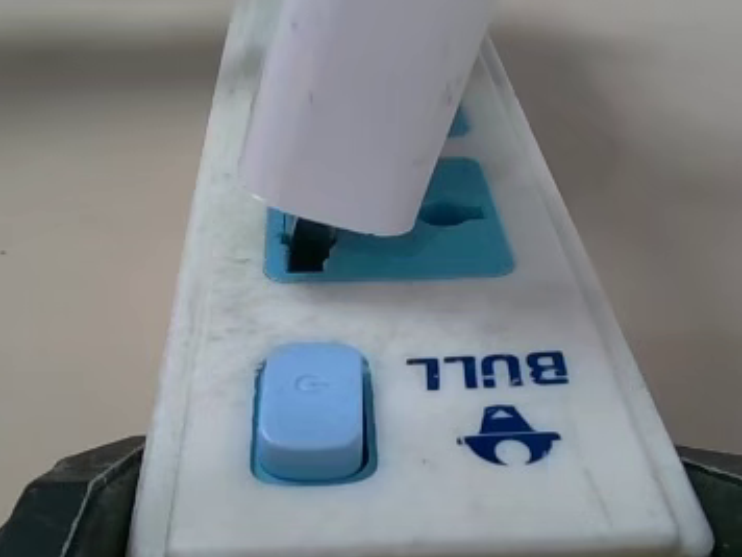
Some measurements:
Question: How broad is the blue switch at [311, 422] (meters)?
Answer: 0.010 m

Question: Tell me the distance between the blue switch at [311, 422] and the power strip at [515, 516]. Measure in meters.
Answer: 0.021 m

